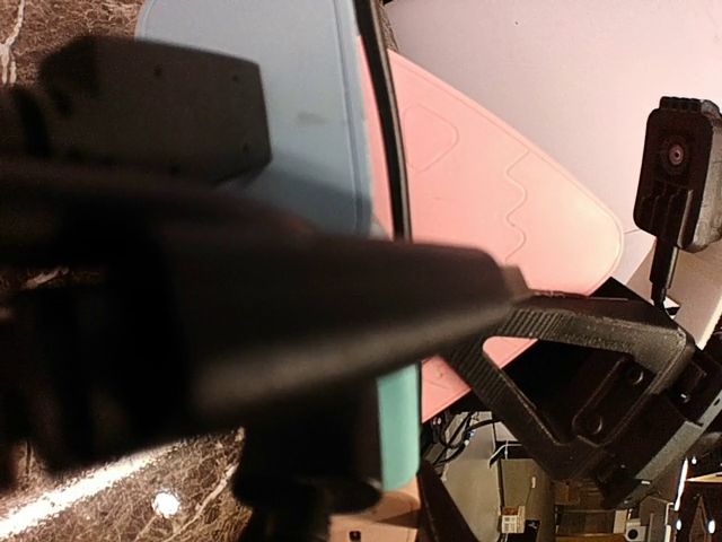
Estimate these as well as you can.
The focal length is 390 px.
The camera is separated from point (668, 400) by 8.7 centimetres.
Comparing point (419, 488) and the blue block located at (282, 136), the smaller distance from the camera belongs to the blue block located at (282, 136).
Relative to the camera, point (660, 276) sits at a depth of 11.6 centimetres.
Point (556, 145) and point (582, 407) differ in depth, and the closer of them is point (582, 407).
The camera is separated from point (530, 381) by 12.4 centimetres.
